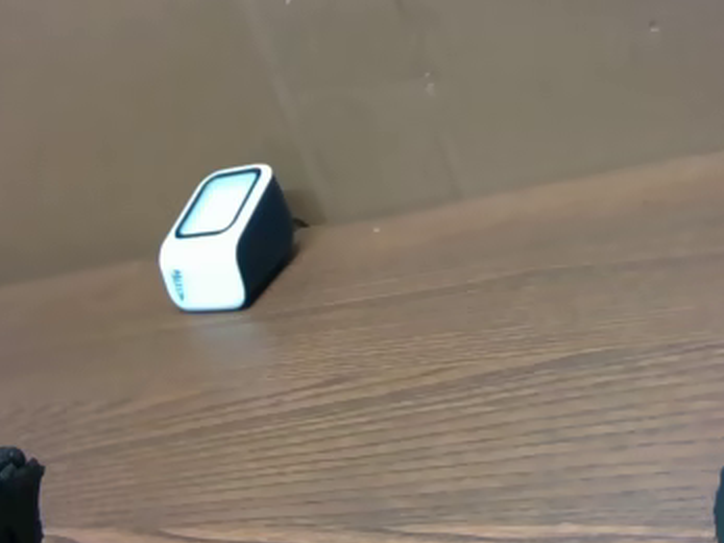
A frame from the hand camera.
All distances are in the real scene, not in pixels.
Input: Quick check: how far is the spot at (620, 454) from the spot at (228, 493)?
Output: 21.6 centimeters
Input: Depth estimate for the spot at (228, 493), please.
Output: 39.6 centimeters
Input: What margin of depth does the spot at (65, 243) have over the spot at (138, 529)?
Output: 48.2 centimeters
Input: How far do you reckon the spot at (134, 26) is from the spot at (3, 255)?
Output: 43.7 centimeters
Input: In this picture, how far from the camera is the spot at (134, 26)?
Output: 66.7 centimeters
